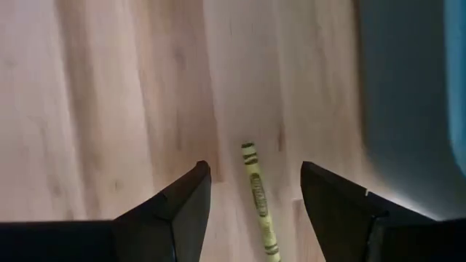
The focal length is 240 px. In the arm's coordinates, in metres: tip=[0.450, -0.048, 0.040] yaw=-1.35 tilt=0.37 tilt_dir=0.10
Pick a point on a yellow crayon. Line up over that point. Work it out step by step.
Yellow crayon: pixel (258, 196)
Spot straight below the gripper: (250, 160)
Error right in the picture ≈ 0.005 m
Error up in the picture ≈ -0.023 m
Picture right, in the arm's axes = (cos(yaw), sin(yaw)) = (cos(-1.35), sin(-1.35)) = (0.219, -0.976)
Picture up, in the arm's axes = (-sin(yaw), cos(yaw)) = (0.976, 0.219)
Move = error right * picture right + error up * picture up = 0.005 * (0.219, -0.976) + (-0.023) * (0.976, 0.219) = (-0.021, -0.010) m
Target = tip + move = (0.450, -0.048) + (-0.021, -0.010) = (0.429, -0.058) m
Distance to move = sqrt((-0.021)^2 + (-0.010)^2) = 0.023 m
Lined up before moving (within 0.02 m)? 0.023 >= 0.02, so no
